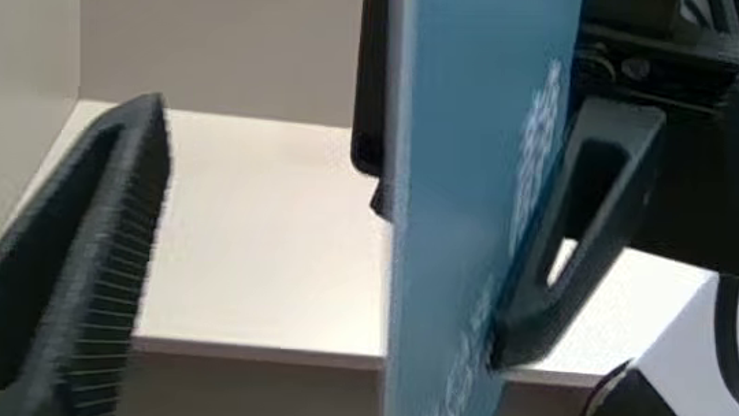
Input: Let me know the depth of the surface at (190, 26).
Output: 40 inches
Input: Let me know the depth of the surface at (92, 45).
Output: 40 inches
Input: Let me know the depth of the surface at (620, 348).
Output: 33 inches
Input: Let me know the depth of the surface at (684, 241).
Output: 9 inches
Input: Let me know the depth of the surface at (281, 386).
Output: 42 inches
Input: Let me know the depth of the surface at (205, 329).
Output: 31 inches
Input: What distance is the surface at (279, 334) from the camera at?
Output: 32 inches
